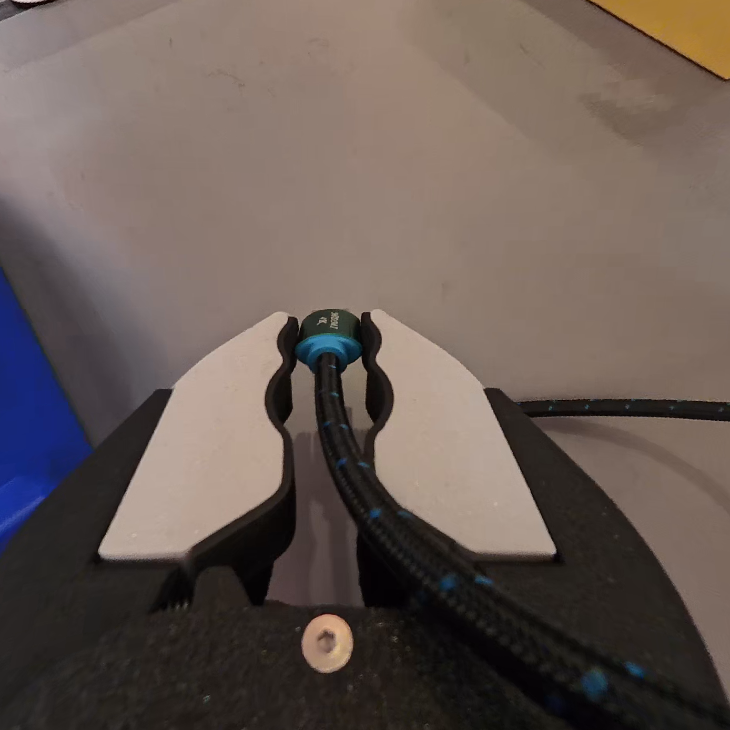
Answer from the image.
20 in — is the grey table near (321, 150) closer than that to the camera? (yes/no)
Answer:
yes
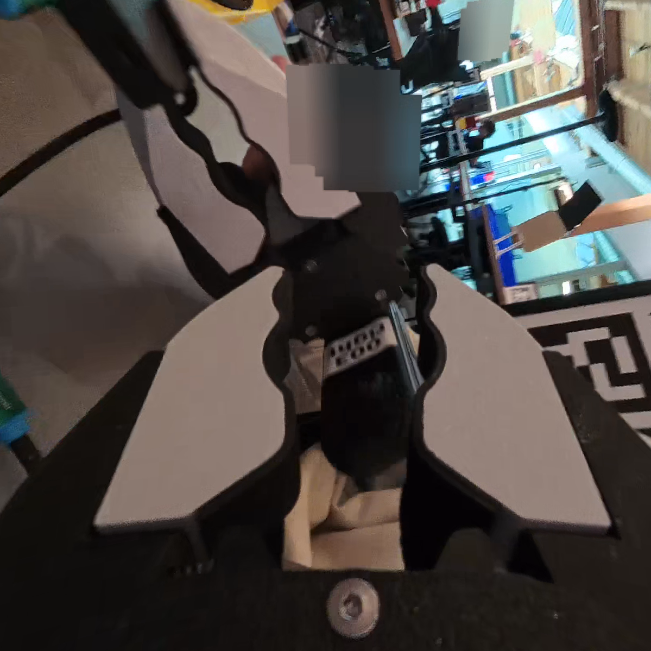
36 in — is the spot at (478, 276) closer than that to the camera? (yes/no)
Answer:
no
